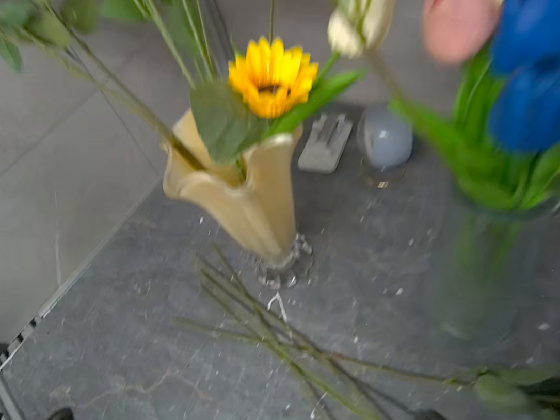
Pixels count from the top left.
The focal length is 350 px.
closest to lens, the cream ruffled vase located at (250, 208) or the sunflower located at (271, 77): the sunflower
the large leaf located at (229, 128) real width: 5.8 centimetres
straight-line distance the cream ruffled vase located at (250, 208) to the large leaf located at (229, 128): 8.3 centimetres
